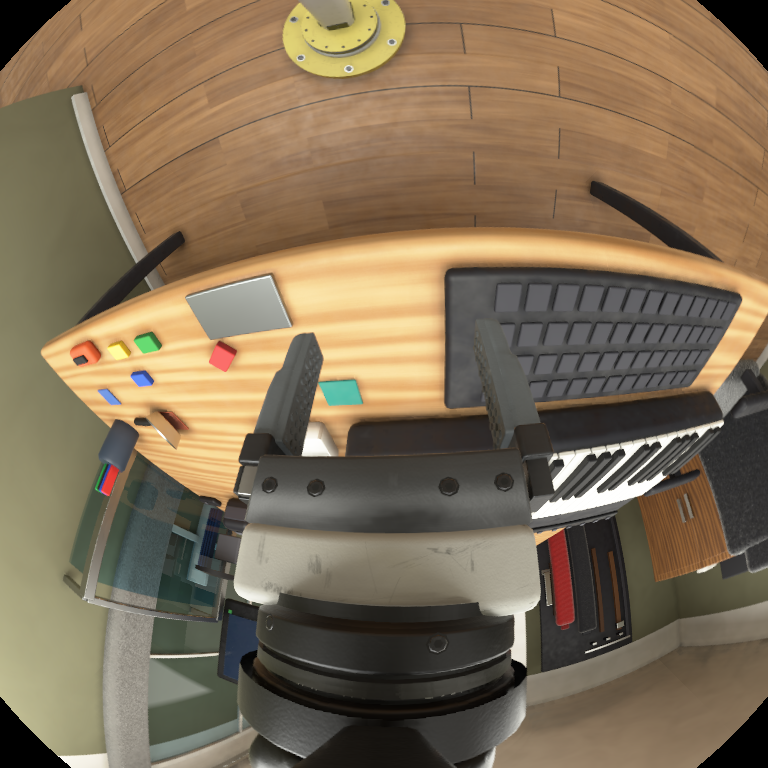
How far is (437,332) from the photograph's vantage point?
37.4cm

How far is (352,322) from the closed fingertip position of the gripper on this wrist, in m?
0.249

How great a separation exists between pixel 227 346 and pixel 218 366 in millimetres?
44

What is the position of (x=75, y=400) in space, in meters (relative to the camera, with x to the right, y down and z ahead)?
(-1.129, 0.060, 0.671)

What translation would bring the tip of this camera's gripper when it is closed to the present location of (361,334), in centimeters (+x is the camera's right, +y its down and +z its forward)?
(-3.4, -4.4, 25.3)

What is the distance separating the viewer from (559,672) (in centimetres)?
176.3

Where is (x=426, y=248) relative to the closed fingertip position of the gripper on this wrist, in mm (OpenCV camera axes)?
(40, -122, 160)

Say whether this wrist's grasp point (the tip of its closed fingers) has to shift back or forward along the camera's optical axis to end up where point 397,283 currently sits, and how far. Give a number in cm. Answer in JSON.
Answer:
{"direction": "forward", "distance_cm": 19.3}

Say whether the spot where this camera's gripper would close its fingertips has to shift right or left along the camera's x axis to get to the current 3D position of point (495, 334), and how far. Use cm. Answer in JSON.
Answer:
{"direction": "right", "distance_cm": 3.8}

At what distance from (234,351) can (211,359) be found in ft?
0.148

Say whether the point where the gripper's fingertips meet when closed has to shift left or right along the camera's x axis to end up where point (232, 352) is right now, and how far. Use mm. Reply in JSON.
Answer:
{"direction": "left", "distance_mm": 227}

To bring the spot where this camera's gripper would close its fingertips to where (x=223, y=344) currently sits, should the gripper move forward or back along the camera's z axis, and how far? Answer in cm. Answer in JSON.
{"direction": "forward", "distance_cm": 26.4}

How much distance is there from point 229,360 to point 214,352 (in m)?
0.027

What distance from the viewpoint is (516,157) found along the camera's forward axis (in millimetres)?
731

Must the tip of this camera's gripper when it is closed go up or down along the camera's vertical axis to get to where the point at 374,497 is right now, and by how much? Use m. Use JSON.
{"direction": "down", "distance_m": 0.046}

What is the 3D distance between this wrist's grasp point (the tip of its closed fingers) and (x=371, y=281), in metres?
0.216

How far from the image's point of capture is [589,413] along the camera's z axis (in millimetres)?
448

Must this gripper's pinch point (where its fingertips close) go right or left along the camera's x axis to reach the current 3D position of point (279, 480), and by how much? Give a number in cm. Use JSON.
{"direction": "left", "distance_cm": 3.1}

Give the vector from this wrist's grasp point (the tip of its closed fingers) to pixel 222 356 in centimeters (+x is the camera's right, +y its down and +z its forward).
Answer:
(-24.6, -2.1, 27.1)

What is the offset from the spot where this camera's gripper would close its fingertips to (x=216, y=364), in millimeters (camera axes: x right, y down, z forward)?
(-265, -11, 284)
